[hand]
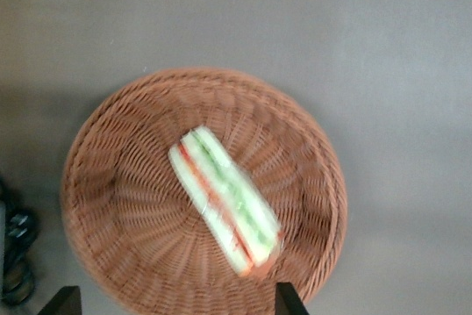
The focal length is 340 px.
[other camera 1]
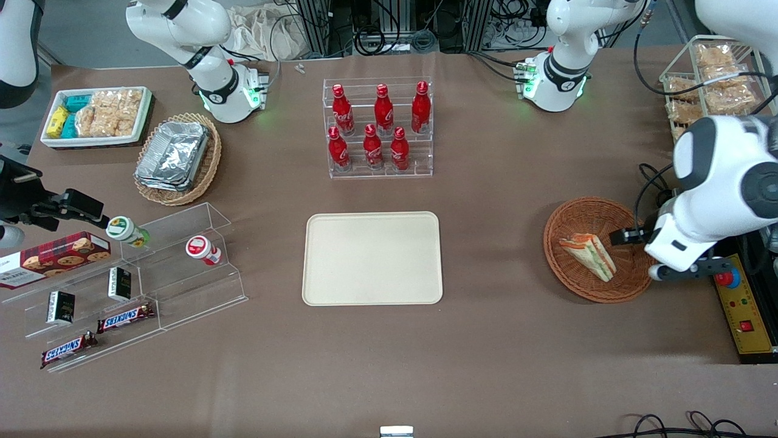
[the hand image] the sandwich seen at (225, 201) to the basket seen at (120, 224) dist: 7 inches
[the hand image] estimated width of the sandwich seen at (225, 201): 2 inches
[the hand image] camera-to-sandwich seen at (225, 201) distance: 12 inches
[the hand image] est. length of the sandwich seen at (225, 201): 6 inches
